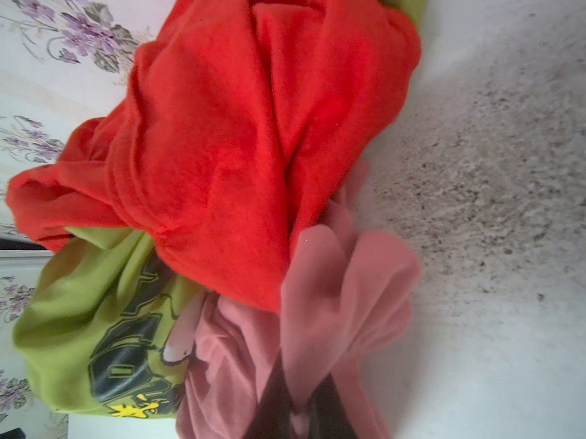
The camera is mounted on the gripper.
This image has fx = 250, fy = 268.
Q1. is the camera less than 400 mm away from the point at (134, 353)
True or false?
A1. true

Q2. For my depth test, please say which of the point at (141, 273) and the point at (555, 229) is the farther object.
A2. the point at (141, 273)

Q3. Who's closer to the camera, the point at (126, 55) or the point at (288, 120)?
A3. the point at (288, 120)

